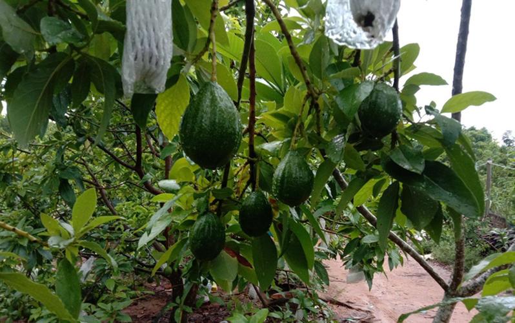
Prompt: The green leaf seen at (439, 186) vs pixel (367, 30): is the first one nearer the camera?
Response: no

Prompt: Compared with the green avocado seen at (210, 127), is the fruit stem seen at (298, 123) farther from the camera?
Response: yes

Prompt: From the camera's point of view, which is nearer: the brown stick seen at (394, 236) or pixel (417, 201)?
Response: Looks like pixel (417, 201).

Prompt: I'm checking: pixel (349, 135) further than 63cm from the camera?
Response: yes

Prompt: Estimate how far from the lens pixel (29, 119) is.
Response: 69cm or so.

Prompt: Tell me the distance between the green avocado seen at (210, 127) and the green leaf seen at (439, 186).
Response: The distance is about 36cm.

